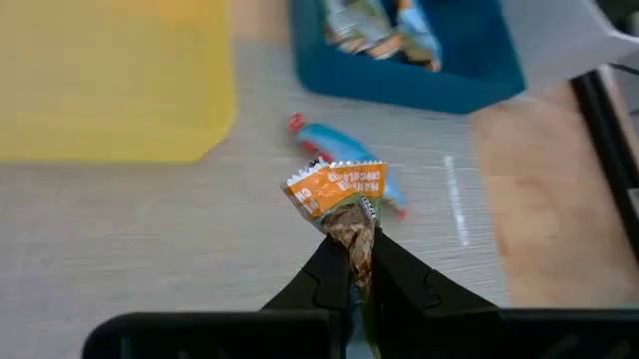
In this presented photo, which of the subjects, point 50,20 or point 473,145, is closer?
point 50,20

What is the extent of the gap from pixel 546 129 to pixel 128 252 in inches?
21.63

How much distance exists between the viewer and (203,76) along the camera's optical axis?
26.5 cm

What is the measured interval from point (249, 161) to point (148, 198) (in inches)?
3.10

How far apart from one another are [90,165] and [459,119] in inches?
14.87

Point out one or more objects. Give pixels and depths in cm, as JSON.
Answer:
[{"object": "brownish granola bar", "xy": [339, 199], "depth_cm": 9.9}]

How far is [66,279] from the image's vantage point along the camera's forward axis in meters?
0.19

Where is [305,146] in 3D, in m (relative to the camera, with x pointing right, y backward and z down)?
(-0.015, -0.283, -0.032)

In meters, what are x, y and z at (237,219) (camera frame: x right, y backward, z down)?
(-0.065, -0.246, 0.028)

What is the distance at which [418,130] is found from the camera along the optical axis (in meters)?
0.36

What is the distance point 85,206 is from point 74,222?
1.1 centimetres

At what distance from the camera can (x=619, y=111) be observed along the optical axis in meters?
0.58

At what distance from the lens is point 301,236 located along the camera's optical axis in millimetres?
265

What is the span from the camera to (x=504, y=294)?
0.35 m

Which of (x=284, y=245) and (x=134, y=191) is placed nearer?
(x=134, y=191)

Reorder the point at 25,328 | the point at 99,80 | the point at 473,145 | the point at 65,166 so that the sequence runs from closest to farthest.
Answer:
the point at 25,328
the point at 65,166
the point at 99,80
the point at 473,145

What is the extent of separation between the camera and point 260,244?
249mm

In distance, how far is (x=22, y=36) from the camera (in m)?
0.22
